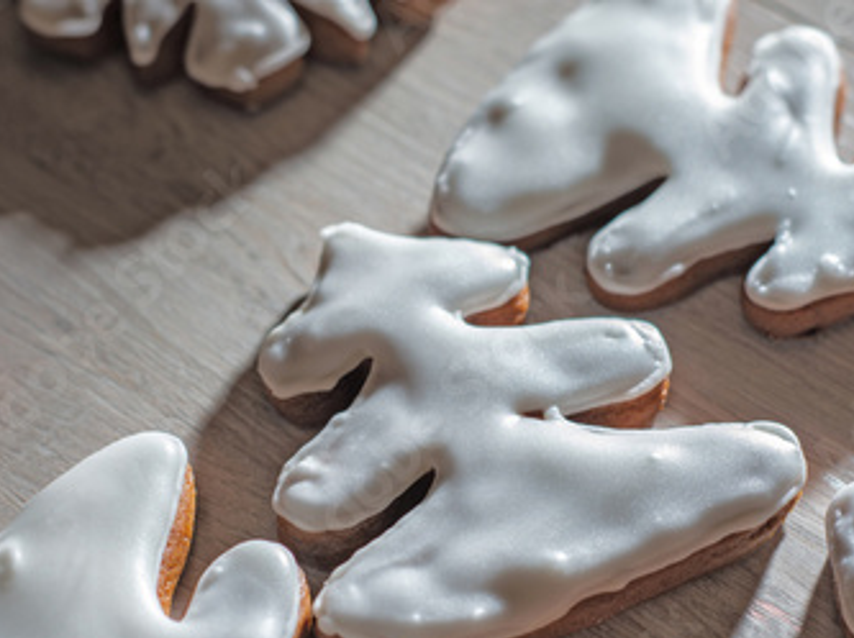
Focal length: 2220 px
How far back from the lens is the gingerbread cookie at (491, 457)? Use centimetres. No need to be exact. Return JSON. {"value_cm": 31}
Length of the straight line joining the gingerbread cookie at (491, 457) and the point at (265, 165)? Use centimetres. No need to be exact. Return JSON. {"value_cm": 8}
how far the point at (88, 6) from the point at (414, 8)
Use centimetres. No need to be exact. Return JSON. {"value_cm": 5}
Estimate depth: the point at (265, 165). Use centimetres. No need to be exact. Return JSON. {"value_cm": 36}
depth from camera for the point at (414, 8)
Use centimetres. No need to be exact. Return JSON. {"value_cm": 37}
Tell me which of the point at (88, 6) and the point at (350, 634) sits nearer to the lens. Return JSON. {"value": "point at (350, 634)"}
